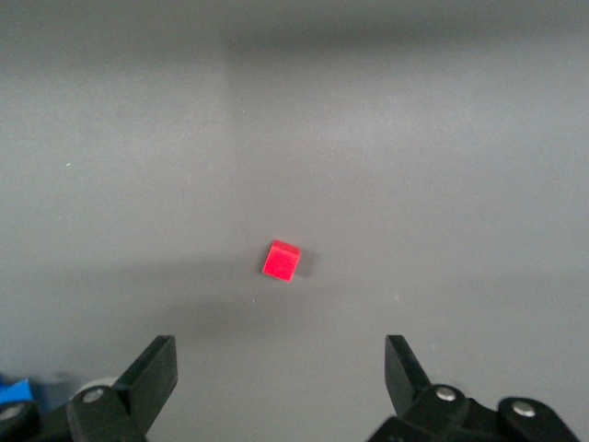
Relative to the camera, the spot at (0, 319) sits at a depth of 18.8 inches.
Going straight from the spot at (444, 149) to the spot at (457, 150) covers 0.6 inches.
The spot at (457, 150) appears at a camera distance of 17.4 inches.
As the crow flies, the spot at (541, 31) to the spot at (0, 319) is 30.7 inches.
